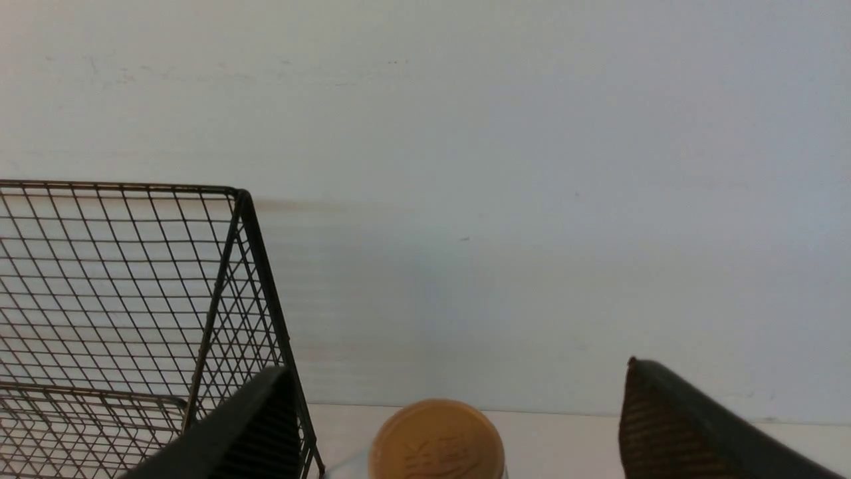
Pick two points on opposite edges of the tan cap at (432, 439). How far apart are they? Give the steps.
True span ≈ 3.1 cm
Endpoints: (374, 439), (500, 439)
Span in pixels = 500 - 374 = 126 px
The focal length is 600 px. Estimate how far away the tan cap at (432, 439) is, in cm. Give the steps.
Distance from the camera = focal length · true span / span in pixels = 600 · 3.1 / 126 = 14.8 cm
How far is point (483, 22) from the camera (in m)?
0.280
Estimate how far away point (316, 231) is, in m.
0.370
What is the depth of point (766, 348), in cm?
39.8
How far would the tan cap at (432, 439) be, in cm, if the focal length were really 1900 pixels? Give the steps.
Distance from the camera = focal length · true span / span in pixels = 1900 · 3.1 / 126 = 46.7 cm
